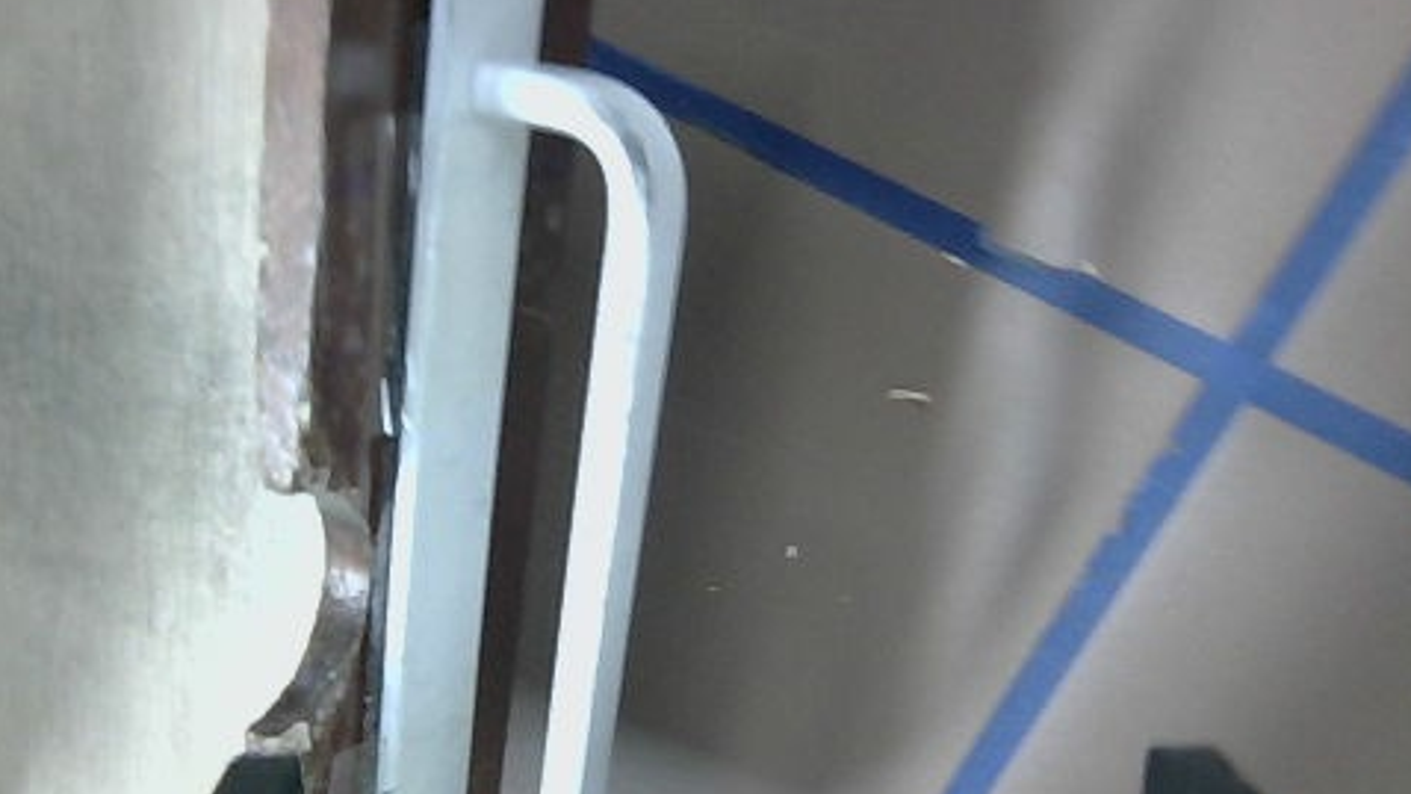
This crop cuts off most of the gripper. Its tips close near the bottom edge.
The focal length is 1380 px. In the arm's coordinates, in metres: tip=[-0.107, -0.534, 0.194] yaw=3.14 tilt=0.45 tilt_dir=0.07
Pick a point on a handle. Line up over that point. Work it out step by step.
Handle: pixel (488, 87)
Going straight down, the gripper lands at: (1035, 432)
Offset right in the image ≈ -0.049 m
Offset up in the image ≈ 0.079 m
Image right, in the arm's axes = (cos(yaw), sin(yaw)) = (cos(3.14), sin(3.14)) = (-1.000, 0.002)
Image up, in the arm's axes = (-sin(yaw), cos(yaw)) = (-0.002, -1.000)
Move = offset right · image right + offset up · image up = -0.049 · (-1.000, 0.002) + 0.079 · (-0.002, -1.000) = (0.049, -0.079) m
Target = tip + move = (-0.107, -0.534) + (0.049, -0.079) = (-0.058, -0.613) m
Length of the move = √(0.049² + (-0.079)²) = 0.093 m
Lined up to begin with (within 0.02 m)? 0.093 ≥ 0.02, so no
